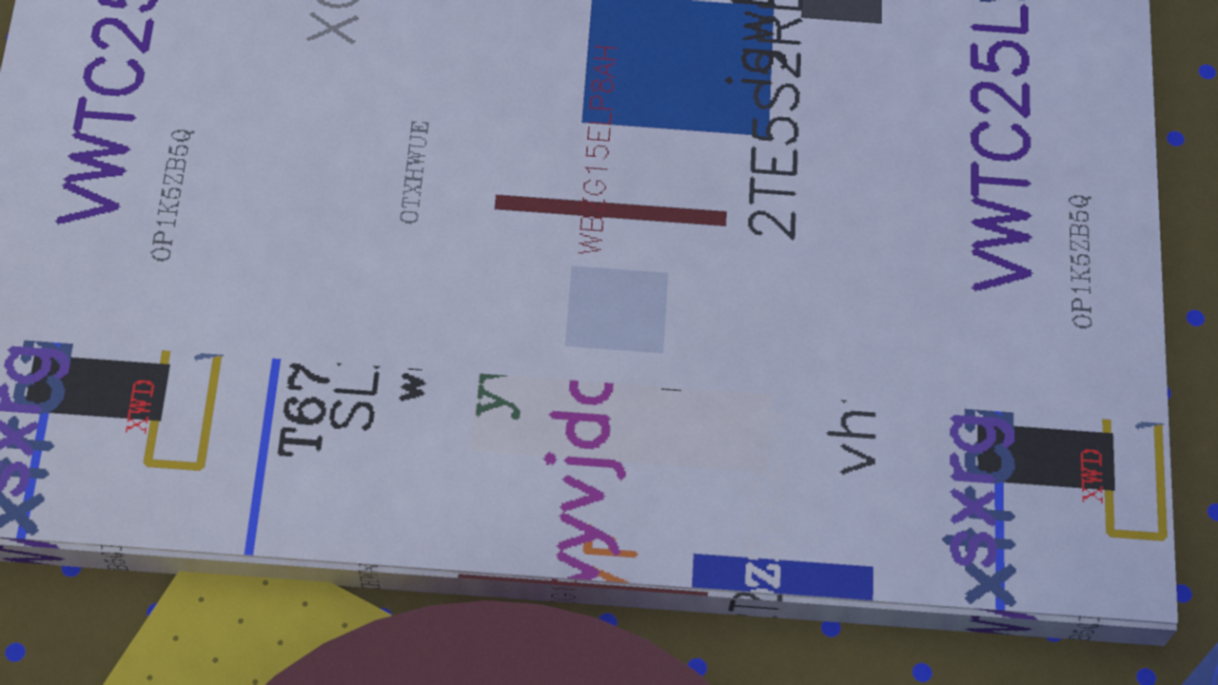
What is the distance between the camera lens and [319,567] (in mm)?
402

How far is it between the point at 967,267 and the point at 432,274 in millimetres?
100

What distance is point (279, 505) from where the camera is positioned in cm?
40.6

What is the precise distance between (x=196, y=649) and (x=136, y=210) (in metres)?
0.09

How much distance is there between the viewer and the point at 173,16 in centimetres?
45.0

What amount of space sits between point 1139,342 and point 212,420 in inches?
6.70

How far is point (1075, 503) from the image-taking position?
1.348 feet

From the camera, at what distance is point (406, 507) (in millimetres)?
406

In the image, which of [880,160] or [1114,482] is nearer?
[1114,482]

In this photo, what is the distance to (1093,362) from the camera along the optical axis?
423 millimetres

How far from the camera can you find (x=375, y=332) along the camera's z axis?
1.381 ft

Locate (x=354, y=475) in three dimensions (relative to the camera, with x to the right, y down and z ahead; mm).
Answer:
(-45, 24, 409)

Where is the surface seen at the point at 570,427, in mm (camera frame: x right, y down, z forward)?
(-7, 15, 414)

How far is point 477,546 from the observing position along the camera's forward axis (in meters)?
0.40

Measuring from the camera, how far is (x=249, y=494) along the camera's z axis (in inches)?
16.00

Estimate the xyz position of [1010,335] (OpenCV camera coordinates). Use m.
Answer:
(0.074, -0.001, 0.425)

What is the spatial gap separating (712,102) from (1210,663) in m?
0.16

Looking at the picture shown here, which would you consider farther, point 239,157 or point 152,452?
point 239,157

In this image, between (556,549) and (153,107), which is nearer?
(556,549)

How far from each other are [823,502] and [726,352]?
3.4 centimetres

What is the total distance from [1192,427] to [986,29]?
89 mm
